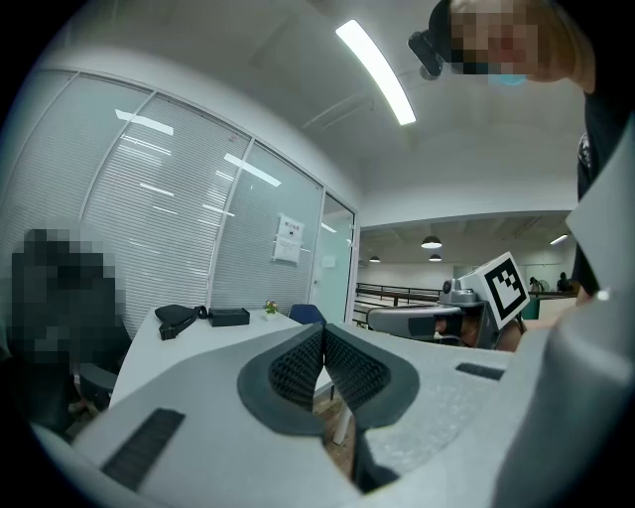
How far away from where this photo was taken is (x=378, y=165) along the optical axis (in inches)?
101.64

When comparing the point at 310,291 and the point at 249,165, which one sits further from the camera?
the point at 310,291

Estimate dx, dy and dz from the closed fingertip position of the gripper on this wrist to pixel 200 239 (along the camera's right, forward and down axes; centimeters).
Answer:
(-88.0, 82.6, -14.7)

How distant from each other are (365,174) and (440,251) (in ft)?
14.415

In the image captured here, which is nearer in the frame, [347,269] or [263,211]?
[263,211]

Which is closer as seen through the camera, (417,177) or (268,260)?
(268,260)

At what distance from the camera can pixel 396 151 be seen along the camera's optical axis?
7.408 feet

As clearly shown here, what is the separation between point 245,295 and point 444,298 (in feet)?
4.379

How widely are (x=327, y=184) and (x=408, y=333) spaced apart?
2.136 metres

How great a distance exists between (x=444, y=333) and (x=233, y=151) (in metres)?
1.642

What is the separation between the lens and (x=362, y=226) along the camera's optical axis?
2.618 m

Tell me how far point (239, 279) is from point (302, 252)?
2.384 feet

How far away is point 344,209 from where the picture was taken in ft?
7.847

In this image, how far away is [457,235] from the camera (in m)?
4.340

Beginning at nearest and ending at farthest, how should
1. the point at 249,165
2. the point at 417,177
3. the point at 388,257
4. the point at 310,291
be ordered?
1. the point at 249,165
2. the point at 310,291
3. the point at 417,177
4. the point at 388,257

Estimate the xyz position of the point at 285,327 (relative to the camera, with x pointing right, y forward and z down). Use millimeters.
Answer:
(-228, 935, 512)

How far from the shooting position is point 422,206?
196.3 centimetres

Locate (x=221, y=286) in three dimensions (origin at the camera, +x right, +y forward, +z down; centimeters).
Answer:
(-76.9, 104.7, 27.0)

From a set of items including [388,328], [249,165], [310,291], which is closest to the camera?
[388,328]

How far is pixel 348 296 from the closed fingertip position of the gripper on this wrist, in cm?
239.0

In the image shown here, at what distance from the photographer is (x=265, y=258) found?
133.5 centimetres

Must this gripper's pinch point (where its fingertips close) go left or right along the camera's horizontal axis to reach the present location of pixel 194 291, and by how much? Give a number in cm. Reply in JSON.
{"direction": "left", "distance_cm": 91.1}

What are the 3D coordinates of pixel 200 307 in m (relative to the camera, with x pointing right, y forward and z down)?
(-0.802, 0.828, 0.373)

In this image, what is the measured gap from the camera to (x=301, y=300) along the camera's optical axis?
1627mm

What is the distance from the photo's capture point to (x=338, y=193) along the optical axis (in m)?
2.178

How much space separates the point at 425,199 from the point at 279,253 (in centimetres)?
222.7

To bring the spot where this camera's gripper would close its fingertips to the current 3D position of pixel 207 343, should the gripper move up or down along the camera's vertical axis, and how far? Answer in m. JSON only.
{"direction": "down", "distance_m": 0.365}
